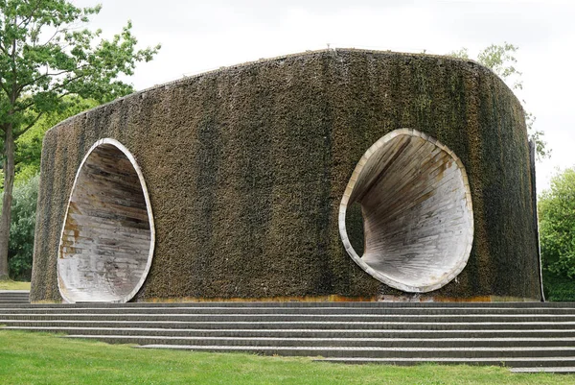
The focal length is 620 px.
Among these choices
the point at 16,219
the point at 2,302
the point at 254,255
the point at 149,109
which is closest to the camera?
the point at 254,255

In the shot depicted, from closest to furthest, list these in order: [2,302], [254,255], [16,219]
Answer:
[254,255], [2,302], [16,219]

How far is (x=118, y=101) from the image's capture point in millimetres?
14258

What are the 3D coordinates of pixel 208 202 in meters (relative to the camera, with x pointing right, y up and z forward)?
(-1.54, -0.19, 12.03)

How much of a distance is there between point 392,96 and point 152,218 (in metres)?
5.44

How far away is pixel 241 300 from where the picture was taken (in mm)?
11211

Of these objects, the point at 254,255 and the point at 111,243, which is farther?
the point at 111,243

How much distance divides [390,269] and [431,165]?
2.22 m

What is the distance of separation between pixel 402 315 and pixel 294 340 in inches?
67.9

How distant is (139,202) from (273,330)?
8909 mm

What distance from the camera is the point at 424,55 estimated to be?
39.1 feet

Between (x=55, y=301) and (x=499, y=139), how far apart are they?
35.2 ft

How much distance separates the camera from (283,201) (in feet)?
37.0

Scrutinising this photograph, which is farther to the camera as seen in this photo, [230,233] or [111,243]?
[111,243]

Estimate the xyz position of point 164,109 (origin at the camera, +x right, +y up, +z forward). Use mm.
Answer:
(-2621, 1754, 13133)

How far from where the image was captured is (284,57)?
1185 cm

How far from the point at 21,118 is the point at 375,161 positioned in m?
14.8

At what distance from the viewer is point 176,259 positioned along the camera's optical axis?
40.1ft

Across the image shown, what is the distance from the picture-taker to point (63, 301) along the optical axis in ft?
47.0

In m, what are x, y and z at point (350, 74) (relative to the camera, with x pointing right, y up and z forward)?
(1.17, 2.20, 11.53)

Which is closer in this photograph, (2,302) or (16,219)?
(2,302)

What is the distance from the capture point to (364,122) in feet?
37.2

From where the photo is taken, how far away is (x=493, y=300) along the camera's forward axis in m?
11.2
